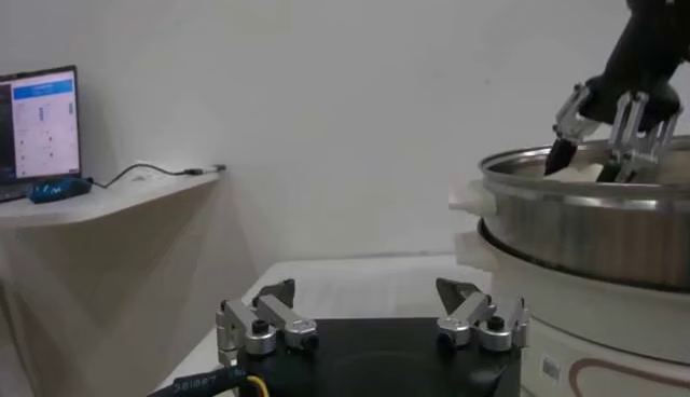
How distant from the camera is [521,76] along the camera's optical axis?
2.041 feet

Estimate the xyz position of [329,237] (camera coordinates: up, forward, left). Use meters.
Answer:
(-0.072, 0.764, 0.034)

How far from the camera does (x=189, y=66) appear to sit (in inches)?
28.52

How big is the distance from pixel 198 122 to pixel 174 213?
0.722 feet

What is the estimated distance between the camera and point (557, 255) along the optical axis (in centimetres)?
27.6

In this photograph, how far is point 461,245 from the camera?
15.14 inches

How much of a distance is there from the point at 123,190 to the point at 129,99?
10.66 inches

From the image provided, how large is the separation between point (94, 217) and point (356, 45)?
50.9cm

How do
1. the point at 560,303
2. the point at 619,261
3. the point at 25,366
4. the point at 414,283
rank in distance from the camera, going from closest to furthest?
the point at 619,261, the point at 560,303, the point at 414,283, the point at 25,366

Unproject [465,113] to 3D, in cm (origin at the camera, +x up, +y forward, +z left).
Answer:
(16.6, 65.4, -22.1)

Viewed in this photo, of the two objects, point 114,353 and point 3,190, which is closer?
point 3,190

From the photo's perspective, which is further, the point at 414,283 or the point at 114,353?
the point at 114,353

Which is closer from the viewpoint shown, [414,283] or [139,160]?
[414,283]

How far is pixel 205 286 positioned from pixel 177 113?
0.402 m

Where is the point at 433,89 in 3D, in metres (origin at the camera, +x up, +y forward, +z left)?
(0.212, 0.653, -0.163)

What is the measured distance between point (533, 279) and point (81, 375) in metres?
1.224

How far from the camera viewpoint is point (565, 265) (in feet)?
0.892

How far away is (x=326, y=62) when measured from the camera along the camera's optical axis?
26.59 inches

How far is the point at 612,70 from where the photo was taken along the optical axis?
0.330 meters

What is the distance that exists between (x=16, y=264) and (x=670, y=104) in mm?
1337

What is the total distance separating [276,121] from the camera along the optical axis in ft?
2.364

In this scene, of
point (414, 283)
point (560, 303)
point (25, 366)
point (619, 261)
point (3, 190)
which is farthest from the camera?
point (25, 366)

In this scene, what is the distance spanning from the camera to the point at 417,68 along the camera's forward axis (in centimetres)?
64.9
